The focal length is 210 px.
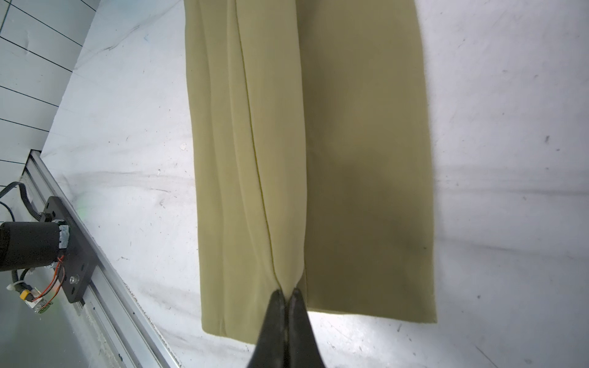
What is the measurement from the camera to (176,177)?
247mm

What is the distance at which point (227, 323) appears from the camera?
18.3 cm

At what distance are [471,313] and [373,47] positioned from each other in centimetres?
17.6

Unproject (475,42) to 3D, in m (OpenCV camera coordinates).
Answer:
(0.128, -0.088, 0.138)

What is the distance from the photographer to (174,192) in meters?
0.245

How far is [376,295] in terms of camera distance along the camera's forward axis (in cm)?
13.8

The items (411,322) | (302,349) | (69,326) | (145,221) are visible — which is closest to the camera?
(302,349)

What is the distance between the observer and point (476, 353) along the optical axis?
11.6 centimetres

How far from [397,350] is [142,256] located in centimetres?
27.6

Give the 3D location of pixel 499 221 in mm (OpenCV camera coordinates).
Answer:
(125, 21, 119)

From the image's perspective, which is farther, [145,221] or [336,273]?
[145,221]

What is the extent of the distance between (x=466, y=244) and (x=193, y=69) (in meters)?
0.293

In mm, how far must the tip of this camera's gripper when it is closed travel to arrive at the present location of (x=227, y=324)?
122

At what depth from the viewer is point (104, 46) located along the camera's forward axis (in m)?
0.396

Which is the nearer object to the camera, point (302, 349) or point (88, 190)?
point (302, 349)

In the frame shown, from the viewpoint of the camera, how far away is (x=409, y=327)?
0.131 m

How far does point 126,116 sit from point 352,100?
0.342 m

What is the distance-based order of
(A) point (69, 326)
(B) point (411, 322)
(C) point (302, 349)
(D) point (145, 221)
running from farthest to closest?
(A) point (69, 326), (D) point (145, 221), (B) point (411, 322), (C) point (302, 349)

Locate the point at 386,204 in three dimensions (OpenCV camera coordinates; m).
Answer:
(0.069, 0.014, 0.142)

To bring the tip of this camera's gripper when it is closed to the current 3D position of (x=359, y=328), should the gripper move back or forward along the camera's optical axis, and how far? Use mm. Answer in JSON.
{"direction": "forward", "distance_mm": 48}

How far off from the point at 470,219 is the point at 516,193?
26 mm

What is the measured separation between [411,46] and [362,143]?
7.6 cm

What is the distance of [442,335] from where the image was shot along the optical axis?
0.123 meters

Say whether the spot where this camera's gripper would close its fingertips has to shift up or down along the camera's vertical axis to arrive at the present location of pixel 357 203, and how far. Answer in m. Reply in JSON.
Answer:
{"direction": "up", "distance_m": 0.036}

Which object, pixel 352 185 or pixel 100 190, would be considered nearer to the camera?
pixel 352 185

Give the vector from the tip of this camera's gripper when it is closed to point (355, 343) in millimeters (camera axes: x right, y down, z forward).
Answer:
(49, 53, 48)

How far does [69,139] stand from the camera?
1.325 feet
